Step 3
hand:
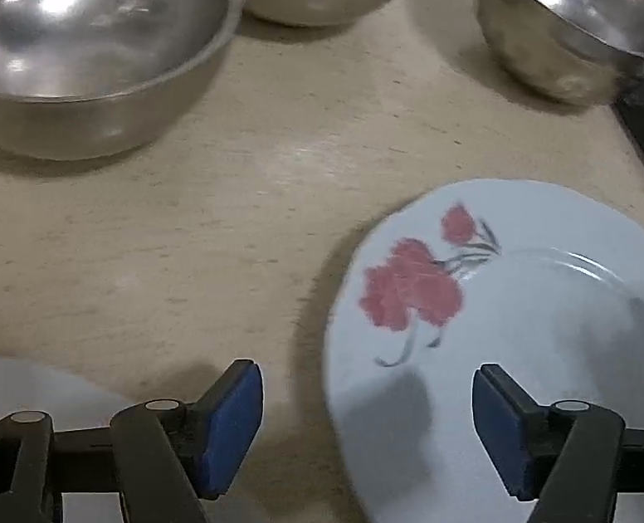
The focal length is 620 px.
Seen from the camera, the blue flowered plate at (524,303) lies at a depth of twenty-two centimetres.
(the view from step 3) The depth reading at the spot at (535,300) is twenty-two centimetres.
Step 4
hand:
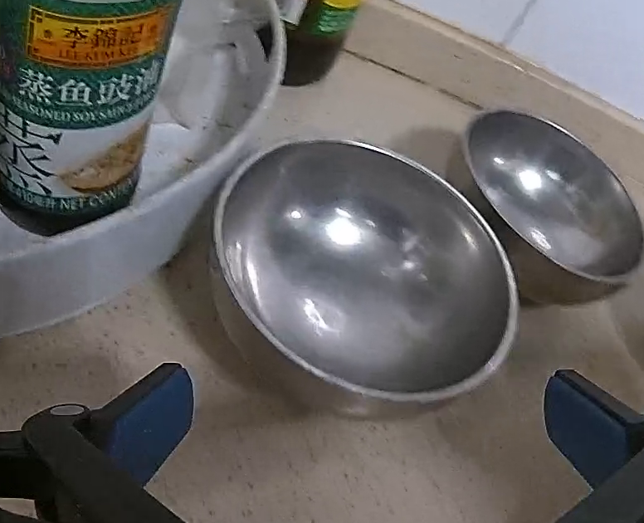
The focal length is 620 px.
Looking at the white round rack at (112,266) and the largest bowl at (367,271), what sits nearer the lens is the white round rack.
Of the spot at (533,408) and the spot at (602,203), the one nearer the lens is the spot at (533,408).
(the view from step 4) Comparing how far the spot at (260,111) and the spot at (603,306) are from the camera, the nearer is the spot at (260,111).
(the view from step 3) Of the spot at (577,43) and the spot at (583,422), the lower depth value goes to the spot at (583,422).
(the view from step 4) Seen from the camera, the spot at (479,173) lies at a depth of thirty centimetres.
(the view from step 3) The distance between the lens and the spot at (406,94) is twenty-eight centimetres.
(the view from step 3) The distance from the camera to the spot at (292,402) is nineteen centimetres.
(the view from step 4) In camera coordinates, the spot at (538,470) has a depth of twenty-five centimetres.
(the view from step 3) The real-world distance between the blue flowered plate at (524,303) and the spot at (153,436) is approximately sixteen centimetres.
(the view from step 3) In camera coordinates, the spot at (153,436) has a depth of nine centimetres.
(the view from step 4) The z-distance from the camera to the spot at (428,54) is thirty-nine centimetres.
